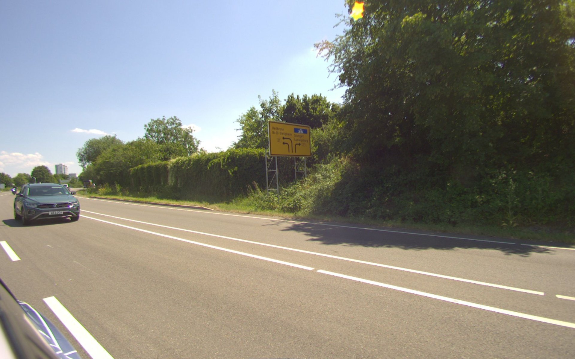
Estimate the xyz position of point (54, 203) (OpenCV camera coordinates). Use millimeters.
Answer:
(-9796, 1026, 12777)

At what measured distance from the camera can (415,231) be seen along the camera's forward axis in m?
8.74

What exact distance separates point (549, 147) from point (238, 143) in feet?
67.9

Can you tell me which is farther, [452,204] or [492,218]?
[452,204]

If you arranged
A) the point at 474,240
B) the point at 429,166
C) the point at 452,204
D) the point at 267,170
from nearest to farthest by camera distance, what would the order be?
the point at 474,240 → the point at 452,204 → the point at 429,166 → the point at 267,170

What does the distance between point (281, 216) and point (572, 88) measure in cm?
1062

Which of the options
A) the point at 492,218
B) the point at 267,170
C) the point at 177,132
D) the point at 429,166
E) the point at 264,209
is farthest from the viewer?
the point at 177,132

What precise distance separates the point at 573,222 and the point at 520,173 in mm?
2254

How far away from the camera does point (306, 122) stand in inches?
863

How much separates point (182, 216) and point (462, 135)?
12.0 m

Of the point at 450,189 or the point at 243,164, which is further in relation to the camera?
the point at 243,164

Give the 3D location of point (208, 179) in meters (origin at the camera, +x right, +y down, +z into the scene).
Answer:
(-5.05, 0.07, 20.30)

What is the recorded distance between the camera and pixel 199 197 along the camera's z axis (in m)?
20.2

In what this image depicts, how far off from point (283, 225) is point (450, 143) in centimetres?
782

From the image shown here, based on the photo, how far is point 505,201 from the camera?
9926 millimetres

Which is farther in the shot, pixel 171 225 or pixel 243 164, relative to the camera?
pixel 243 164

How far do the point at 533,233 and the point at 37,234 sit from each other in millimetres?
14189

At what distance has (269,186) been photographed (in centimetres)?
1874

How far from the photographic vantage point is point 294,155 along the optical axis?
16354 millimetres

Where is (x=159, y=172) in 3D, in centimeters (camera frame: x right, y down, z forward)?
(-1132, -53, 2735)

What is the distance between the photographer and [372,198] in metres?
12.9

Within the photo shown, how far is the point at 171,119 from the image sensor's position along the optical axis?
4910 cm

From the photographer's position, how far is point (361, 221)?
425 inches
